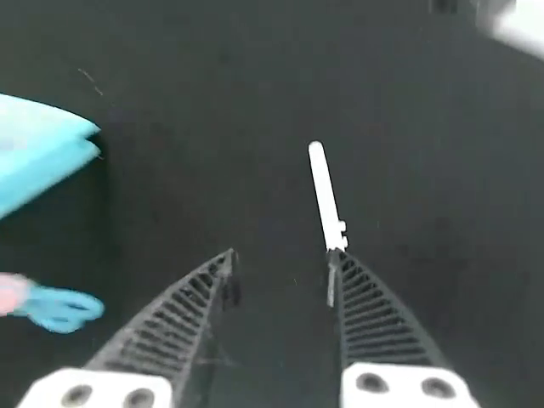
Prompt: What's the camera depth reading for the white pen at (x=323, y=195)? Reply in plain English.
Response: The distance from the camera to the white pen at (x=323, y=195) is 11.8 inches.

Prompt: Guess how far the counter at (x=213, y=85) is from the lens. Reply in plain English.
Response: The depth of the counter at (x=213, y=85) is 12.5 inches.

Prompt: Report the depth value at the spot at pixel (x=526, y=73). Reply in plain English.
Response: From the viewpoint of this photo, the spot at pixel (x=526, y=73) is 15.0 inches away.

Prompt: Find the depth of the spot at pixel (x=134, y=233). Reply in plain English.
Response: Relative to the camera, the spot at pixel (x=134, y=233) sits at a depth of 10.4 inches.

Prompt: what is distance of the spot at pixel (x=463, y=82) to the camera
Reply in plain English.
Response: Seen from the camera, the spot at pixel (x=463, y=82) lies at a depth of 14.3 inches.

